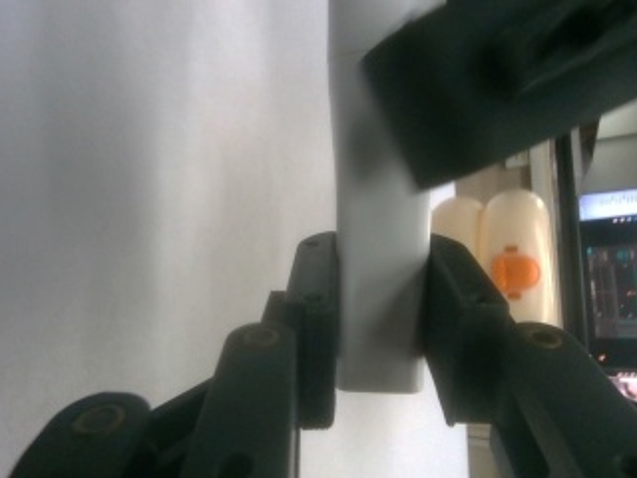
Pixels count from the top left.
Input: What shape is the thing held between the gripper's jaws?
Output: It is long and straight, like a narrow bar with a squared-off end.
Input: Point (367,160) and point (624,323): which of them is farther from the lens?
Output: point (624,323)
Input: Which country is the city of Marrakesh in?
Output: Marrakesh is in Morocco.
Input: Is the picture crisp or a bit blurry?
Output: It is a bit blurry, with soft edges and some grain.
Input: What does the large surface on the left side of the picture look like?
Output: A plain, pale grey-white surface
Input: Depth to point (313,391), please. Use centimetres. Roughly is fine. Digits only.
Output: 8
